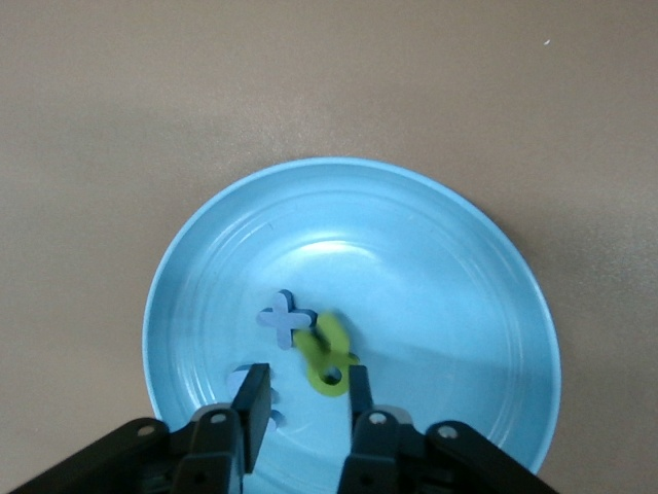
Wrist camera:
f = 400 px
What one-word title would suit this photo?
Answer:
Pieces
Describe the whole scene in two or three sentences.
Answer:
A light blue plate rests on a plain brownish surface, holding a few small blue and yellow-green pieces. Two black gripper fingers reach in from the bottom edge of the photo, over the plate.
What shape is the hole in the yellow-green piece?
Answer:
The hole is round.
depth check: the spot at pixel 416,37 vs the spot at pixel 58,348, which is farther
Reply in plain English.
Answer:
The spot at pixel 58,348 is farther.
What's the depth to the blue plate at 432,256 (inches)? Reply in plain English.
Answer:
7.5in.
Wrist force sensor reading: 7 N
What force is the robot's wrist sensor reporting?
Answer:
The wrist sensor is reporting a force of 7 N.
